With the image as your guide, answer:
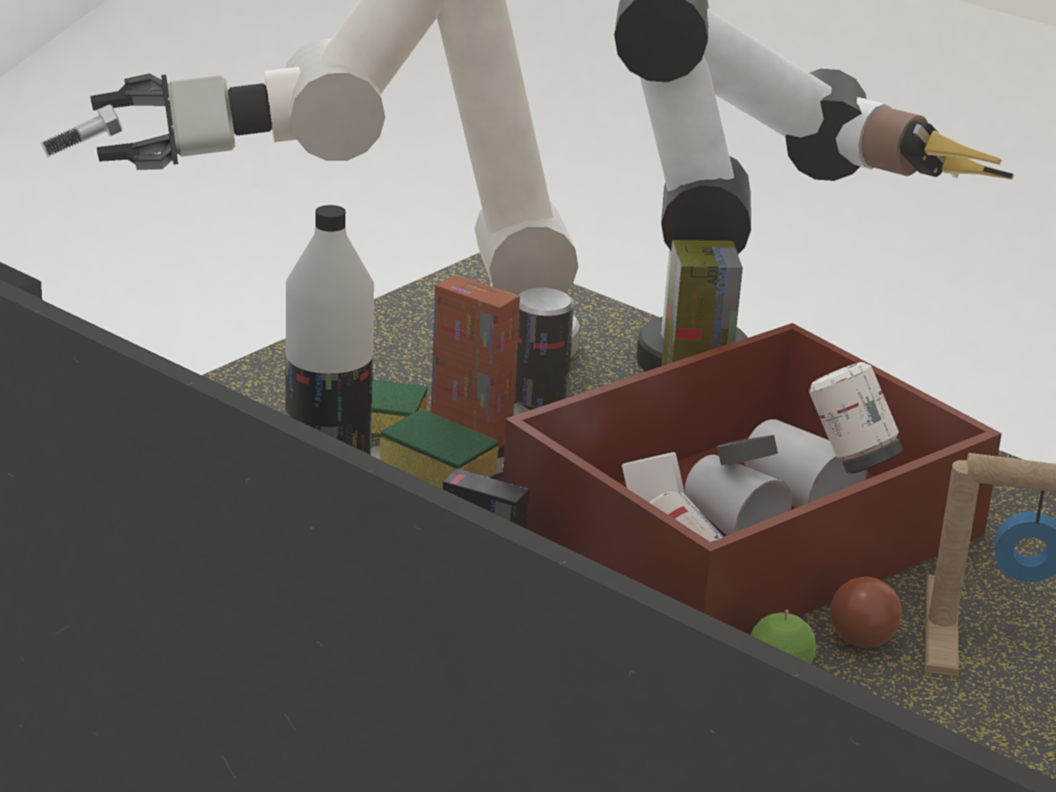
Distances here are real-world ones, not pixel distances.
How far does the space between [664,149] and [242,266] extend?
2637 mm

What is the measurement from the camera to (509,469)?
226.7cm

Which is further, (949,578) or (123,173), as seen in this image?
(123,173)

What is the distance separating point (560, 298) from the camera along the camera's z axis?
2.496 meters

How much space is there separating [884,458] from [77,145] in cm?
372.4

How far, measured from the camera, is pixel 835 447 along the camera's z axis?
2.254 meters

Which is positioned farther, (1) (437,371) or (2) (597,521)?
(1) (437,371)

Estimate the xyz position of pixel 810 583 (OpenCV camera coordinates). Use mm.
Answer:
(271, 180, 2168)

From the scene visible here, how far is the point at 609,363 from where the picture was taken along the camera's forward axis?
2.637 meters

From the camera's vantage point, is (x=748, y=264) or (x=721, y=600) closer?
(x=721, y=600)

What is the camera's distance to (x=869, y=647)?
6.965ft

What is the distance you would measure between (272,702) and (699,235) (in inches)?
33.94

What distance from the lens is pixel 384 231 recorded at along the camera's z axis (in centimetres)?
522.0

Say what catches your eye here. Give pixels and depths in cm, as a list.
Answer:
- ball (866,612): 210.0 cm
- jar (856,417): 223.0 cm

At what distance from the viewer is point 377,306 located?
2740mm

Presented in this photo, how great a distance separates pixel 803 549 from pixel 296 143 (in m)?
3.722

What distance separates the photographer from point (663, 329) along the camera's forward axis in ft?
8.607

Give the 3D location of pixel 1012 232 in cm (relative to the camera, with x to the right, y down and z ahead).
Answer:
(115.8, -39.0, 540.2)
